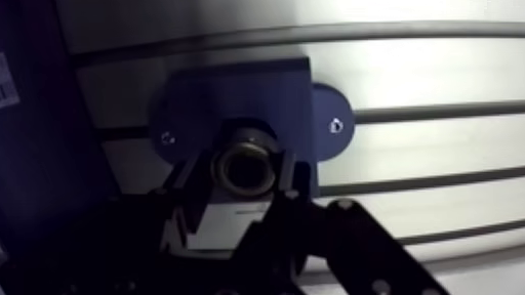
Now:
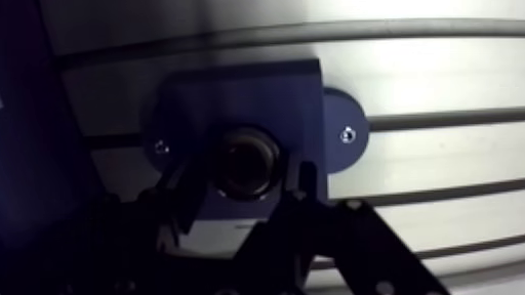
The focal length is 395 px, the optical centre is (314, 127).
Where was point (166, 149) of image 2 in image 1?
[172, 139]
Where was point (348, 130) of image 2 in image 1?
[336, 122]
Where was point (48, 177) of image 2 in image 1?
[61, 166]
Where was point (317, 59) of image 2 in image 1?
[307, 58]
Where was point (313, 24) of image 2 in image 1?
[303, 26]
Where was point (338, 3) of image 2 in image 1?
[327, 8]
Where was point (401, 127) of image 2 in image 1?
[385, 120]
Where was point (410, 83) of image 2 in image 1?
[393, 80]
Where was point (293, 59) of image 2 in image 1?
[284, 58]
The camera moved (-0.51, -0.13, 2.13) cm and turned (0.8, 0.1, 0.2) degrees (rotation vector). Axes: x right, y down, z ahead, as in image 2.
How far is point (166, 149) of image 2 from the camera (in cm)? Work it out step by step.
Match in image 1: (172, 139)
Lens distortion: too large to triangulate
Depth by eye ~ 19.5 cm
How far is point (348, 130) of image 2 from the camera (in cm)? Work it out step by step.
Match in image 1: (336, 122)
Lens distortion: small
With the camera's turn undone = (336, 122) rotated by (-0.8, -0.1, -0.2) degrees = (335, 127)
Disparity in x = 335 - 348 = -13 px
Pixels from centre = 335 - 314 = 21 px
Depth = (focal length * move right - pixels from centre * move ahead) / disparity = (395 * (-0.51) - 21 * 2.13) / (-13) = (-201.45 - 44.73) / (-13) = -246.18 / (-13) = 18.9 cm
